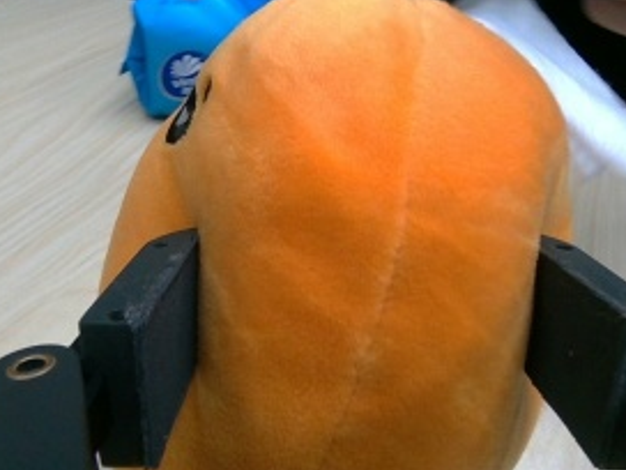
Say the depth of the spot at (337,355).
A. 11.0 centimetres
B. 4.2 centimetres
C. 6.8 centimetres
C

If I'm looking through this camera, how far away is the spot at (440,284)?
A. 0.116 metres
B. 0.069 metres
B

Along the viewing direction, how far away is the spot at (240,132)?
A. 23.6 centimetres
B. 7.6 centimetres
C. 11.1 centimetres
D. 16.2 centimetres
B

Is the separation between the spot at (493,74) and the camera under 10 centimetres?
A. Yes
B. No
A

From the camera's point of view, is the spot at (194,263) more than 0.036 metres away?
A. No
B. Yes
B

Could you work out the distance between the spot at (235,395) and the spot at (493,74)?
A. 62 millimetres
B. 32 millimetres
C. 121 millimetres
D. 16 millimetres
A

